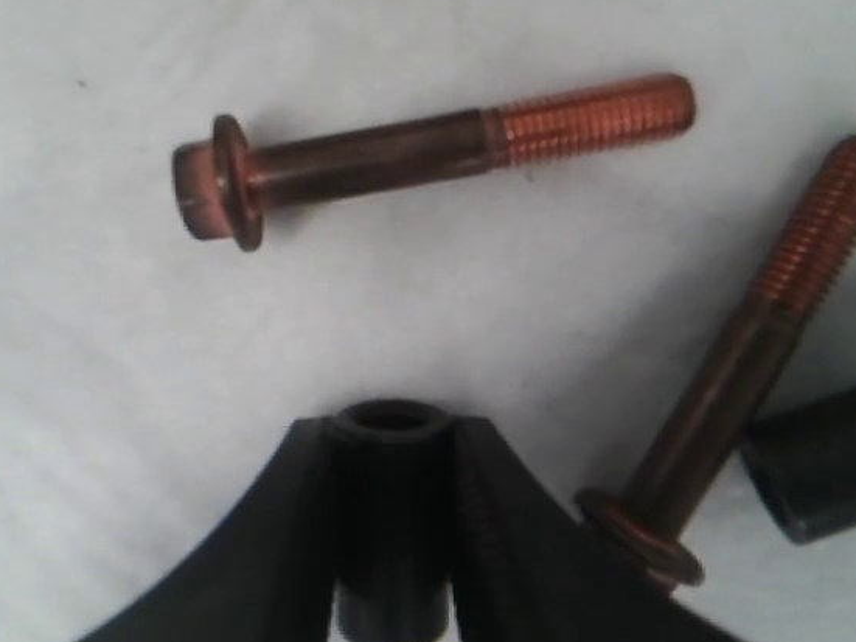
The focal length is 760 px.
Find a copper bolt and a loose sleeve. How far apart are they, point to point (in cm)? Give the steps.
Copper bolt: at (732, 389), depth ≈ 11.0 cm
Loose sleeve: at (817, 465), depth ≈ 10.5 cm
Offset in the image plane ≈ 1.4 cm
Depth offset = 11.0 - 10.5 = 0.5 cm
Straight-line distance = √(offset in the image plane² + depth offset²) = √(1.4² + 0.5²) = 1.5 cm
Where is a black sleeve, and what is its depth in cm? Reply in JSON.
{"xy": [390, 555], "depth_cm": 10.5}
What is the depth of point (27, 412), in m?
0.131
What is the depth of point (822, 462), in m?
0.105
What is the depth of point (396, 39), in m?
0.117
